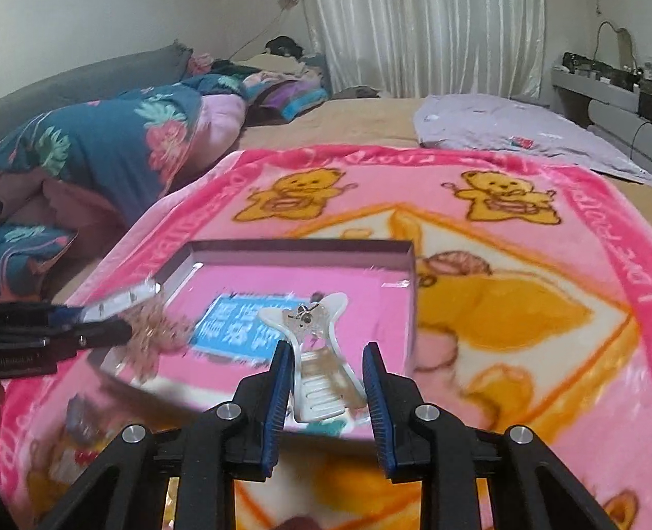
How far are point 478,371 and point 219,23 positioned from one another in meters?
3.11

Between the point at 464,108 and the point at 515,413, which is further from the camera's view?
the point at 464,108

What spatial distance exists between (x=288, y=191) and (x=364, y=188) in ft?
0.47

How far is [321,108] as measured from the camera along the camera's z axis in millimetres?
1391

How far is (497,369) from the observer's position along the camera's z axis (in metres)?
0.23

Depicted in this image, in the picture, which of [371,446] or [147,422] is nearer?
[371,446]

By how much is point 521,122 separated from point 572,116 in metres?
1.87

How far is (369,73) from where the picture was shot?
7.572 feet

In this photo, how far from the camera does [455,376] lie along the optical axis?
0.776ft

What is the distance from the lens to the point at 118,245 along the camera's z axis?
495mm

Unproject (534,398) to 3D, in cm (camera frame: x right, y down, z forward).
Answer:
(17.0, 10.8, 19.9)

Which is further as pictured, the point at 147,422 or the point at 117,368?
the point at 117,368

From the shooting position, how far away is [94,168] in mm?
446

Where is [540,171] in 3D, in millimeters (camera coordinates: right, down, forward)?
(457, -202, 542)

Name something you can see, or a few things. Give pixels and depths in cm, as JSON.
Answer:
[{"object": "box", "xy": [299, 244], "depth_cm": 37.8}]

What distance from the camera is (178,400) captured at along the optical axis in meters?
0.24

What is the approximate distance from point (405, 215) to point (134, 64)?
1907 mm

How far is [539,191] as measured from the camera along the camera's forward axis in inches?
18.82
